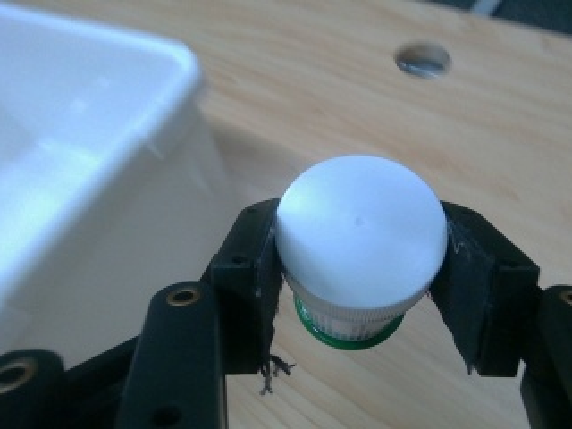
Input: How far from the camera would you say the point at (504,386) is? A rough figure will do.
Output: 8 inches
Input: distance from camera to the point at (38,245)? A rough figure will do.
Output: 5 inches
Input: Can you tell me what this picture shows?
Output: A black two-fingered gripper holds a small container with a round white lid above a light wooden surface, with a pale plastic bin off to the left.
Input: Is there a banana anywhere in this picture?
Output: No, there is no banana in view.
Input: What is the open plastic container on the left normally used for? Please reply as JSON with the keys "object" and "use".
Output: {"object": "open plastic container", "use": "holding or storing things"}
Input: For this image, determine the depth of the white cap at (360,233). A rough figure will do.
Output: 3 inches
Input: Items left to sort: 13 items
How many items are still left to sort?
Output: There are 13 items left to sort.
